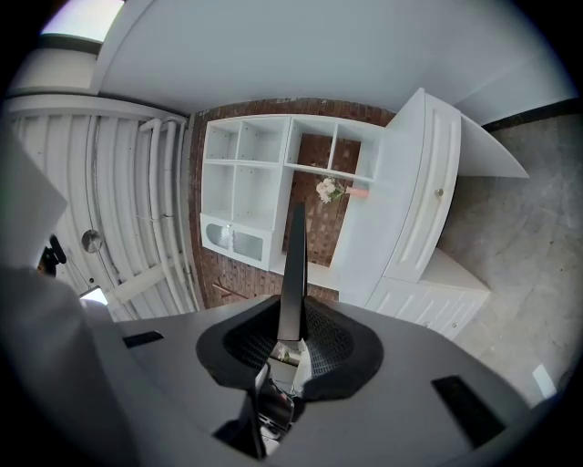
Of the spot at (322,170) and the spot at (309,181), is the latter farther from the camera? (yes/no)
yes

Distance to the spot at (217,297) exceeds distance to the spot at (183,226) by how much? Spell it out.
thirty-five centimetres

Find which of the spot at (293,252) and the spot at (396,224) lies farther from the camera.
the spot at (396,224)

In this picture, how far from the camera is the spot at (205,262)? Spell it out.
one hundred sixty-six centimetres

Find the distance between the spot at (217,297) and the spot at (309,181). Spell it out.
two hundred seven centimetres

